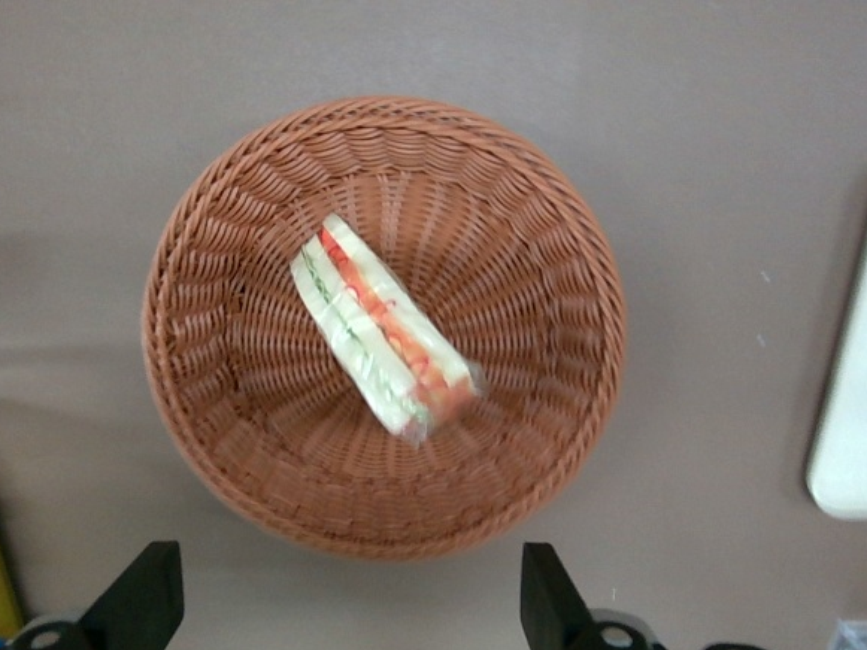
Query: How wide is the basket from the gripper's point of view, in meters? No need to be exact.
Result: 0.29 m
